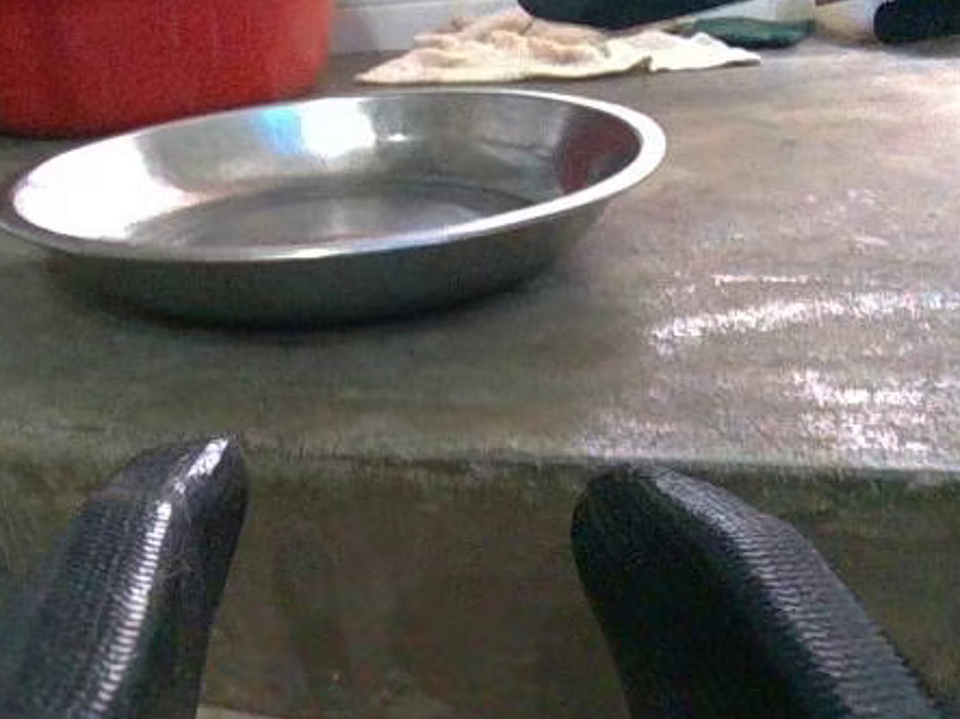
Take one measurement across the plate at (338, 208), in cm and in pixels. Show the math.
Physical size ≈ 14.1 cm
Edges: (23, 238), (642, 180)
Apparent size = √((642 - 23)² + (238 - 180)²) = 622 px
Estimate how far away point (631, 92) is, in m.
0.460
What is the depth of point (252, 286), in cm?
19.2
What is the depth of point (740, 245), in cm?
24.5
